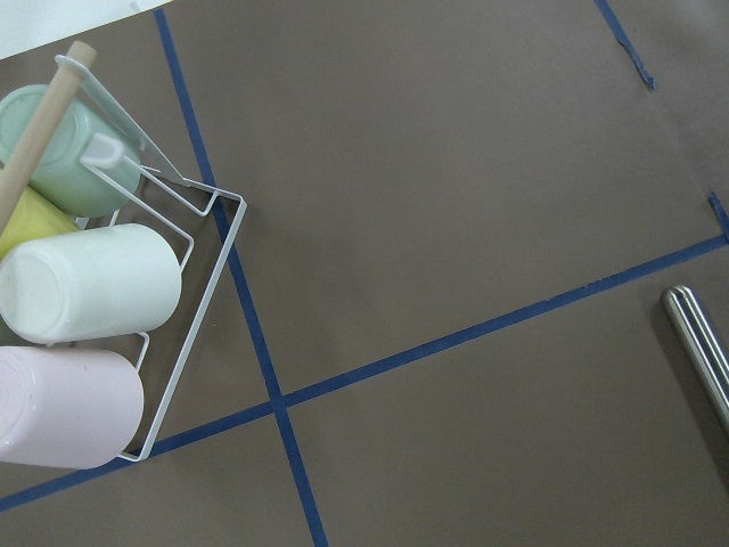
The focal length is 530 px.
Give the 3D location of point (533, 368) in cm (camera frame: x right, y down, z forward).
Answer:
(13.4, 7.3, 42.2)

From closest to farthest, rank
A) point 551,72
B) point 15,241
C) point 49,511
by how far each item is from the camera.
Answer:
point 15,241
point 49,511
point 551,72

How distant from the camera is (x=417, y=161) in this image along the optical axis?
0.468 m

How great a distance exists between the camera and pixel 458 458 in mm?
409

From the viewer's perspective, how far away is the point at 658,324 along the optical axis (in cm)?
42.7

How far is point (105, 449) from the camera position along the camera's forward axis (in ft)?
1.046

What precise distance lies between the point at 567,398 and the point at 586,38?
0.328 meters

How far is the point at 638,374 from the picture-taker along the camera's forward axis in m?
0.418

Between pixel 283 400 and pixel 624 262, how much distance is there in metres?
0.303

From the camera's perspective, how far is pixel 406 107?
0.480 m

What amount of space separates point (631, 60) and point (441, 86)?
0.176 metres

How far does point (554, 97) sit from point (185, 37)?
350 mm

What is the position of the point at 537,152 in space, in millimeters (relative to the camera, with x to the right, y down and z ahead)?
(151, -109, 466)

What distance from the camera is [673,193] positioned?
452 millimetres

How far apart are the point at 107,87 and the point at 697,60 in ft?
1.791

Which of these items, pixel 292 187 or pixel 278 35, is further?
pixel 278 35

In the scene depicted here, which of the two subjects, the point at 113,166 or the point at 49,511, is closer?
the point at 113,166

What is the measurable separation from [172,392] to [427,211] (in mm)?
259

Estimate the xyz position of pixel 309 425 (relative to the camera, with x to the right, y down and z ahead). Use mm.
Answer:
(-44, 118, 418)

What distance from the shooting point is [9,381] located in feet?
0.889

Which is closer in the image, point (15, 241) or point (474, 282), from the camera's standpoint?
point (15, 241)

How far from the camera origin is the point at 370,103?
48.2 centimetres

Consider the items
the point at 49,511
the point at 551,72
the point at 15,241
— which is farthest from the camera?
the point at 551,72
